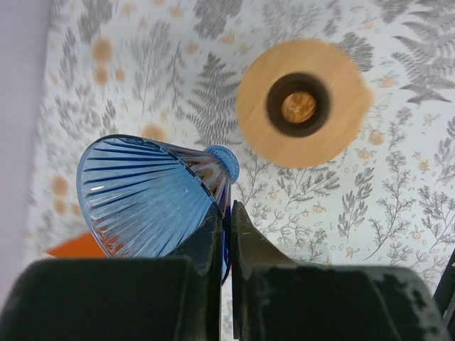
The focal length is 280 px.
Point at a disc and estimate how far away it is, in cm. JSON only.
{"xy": [303, 97], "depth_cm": 27.9}
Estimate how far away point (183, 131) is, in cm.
44.6
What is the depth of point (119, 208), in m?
0.173
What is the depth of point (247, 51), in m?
0.405
